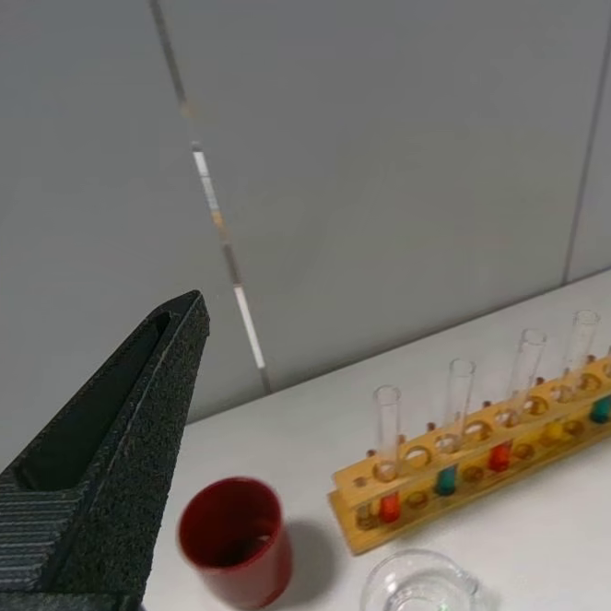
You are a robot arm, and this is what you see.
Where along the depth axis is the dark red cup at (233, 537), counting from the camera? Roughly is fine.
Answer: 0.52 metres.
Check whether the dark red cup at (233, 537) measures more than 0.052 metres from side to side. Reply YES or NO.
Answer: YES.
